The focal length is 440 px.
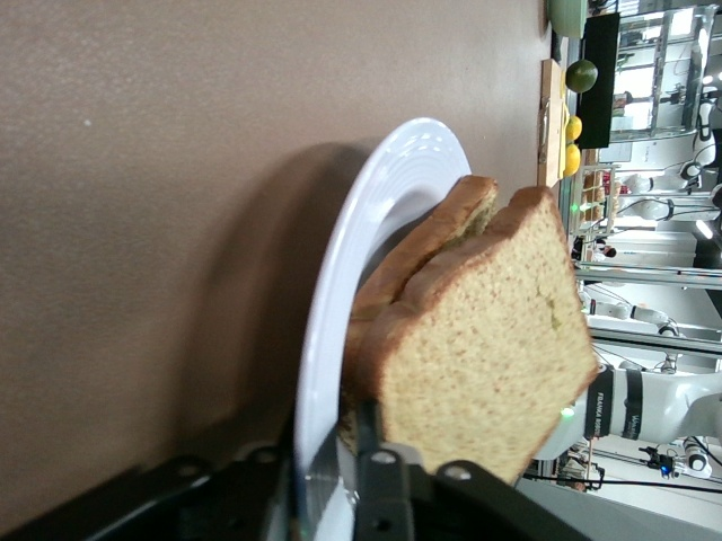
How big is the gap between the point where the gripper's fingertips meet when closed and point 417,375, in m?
0.039

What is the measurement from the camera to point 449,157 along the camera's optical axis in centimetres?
21.9

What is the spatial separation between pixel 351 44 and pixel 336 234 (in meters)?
0.113

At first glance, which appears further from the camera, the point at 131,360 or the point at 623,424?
the point at 623,424

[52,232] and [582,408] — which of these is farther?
[582,408]

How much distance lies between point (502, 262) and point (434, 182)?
0.176 feet

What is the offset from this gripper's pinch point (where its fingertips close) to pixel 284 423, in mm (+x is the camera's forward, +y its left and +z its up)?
(5, 21, 5)

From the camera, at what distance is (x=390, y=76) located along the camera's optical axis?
232 millimetres

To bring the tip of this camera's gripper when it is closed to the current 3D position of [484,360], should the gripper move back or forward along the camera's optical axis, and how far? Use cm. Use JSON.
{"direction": "forward", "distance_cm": 2.7}

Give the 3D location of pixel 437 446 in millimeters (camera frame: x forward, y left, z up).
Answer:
(178, -30, -70)

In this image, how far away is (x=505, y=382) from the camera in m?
0.205

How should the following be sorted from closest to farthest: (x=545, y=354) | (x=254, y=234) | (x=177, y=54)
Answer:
(x=177, y=54)
(x=254, y=234)
(x=545, y=354)

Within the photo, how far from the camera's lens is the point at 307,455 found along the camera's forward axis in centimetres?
11.9

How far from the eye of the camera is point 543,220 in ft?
0.671

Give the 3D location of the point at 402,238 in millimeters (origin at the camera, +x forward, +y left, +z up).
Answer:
(226, -19, 19)

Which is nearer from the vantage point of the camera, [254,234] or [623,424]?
[254,234]

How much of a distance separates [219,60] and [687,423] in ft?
2.665

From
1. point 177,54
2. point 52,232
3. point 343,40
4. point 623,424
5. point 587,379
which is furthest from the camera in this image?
point 623,424

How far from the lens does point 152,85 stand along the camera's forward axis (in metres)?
0.110

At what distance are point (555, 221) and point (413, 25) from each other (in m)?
0.142

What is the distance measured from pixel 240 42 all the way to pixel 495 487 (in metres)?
0.145

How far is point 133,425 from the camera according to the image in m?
0.112

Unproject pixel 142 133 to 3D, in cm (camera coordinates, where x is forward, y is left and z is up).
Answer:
(10.8, 5.5, 3.5)

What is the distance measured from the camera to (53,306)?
93 millimetres

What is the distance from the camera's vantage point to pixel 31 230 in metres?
0.088

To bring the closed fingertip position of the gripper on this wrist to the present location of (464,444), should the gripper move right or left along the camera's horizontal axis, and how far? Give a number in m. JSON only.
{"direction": "right", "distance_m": 0.054}

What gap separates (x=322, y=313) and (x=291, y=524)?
2.38 inches
